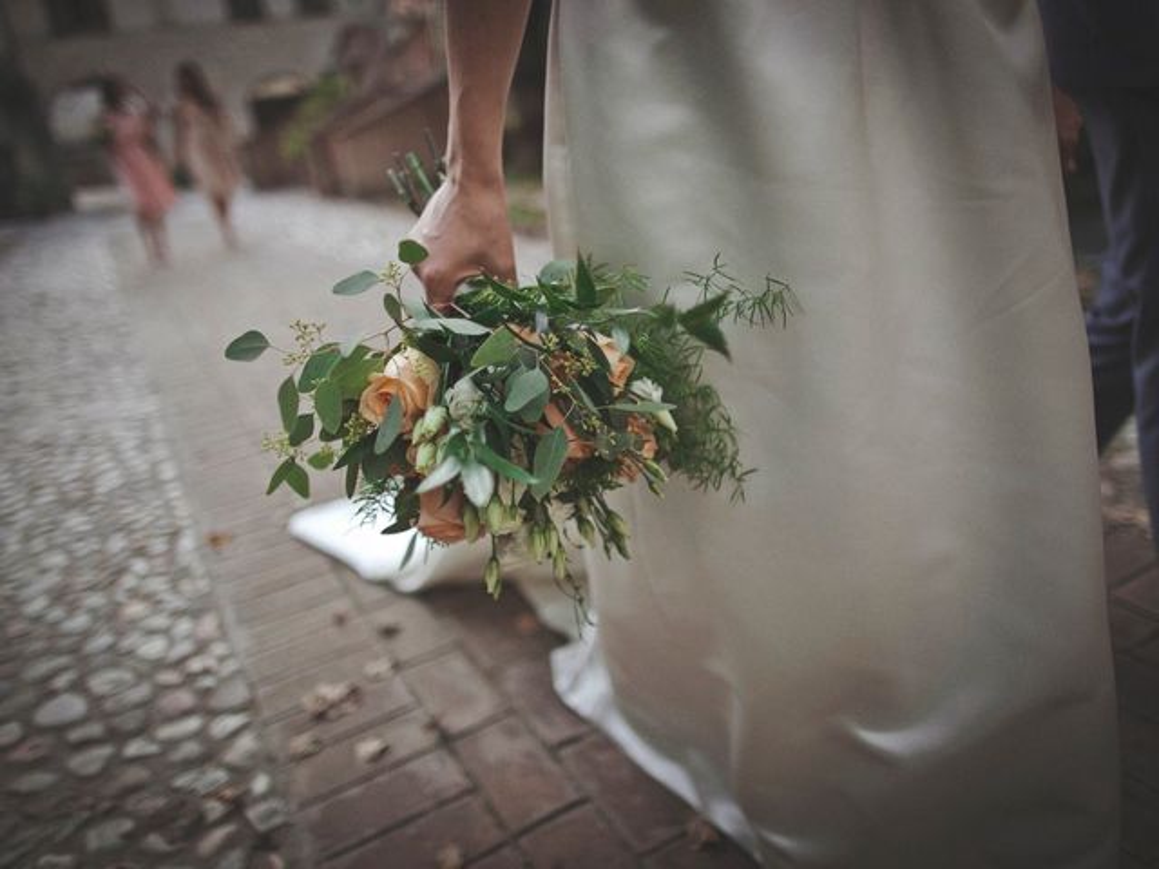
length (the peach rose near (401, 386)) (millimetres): 64
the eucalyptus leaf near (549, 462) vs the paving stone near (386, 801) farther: paving stone
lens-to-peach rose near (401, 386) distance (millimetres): 689
